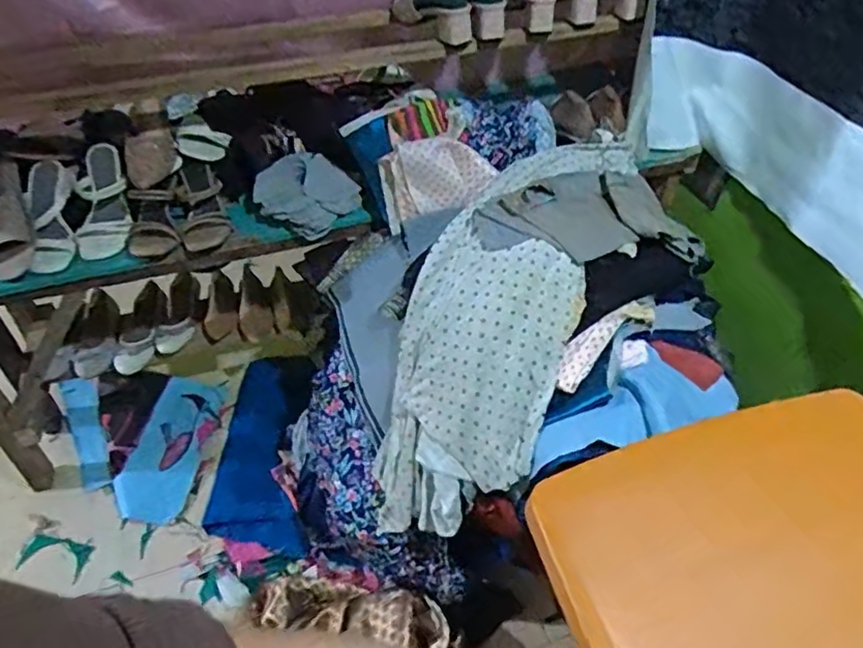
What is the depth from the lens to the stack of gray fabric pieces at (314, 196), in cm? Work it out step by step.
Edges: (261, 215), (330, 161)
True span parallel to the image plane ≈ 16.4 cm
Span in pixels = √((330 − 261)² + (215 − 161)²) = 88 px
Focal length ≈ 620 px
Depth = focal length × true span / span in pixels = 620 × 16.4 / 88 = 115.5 cm
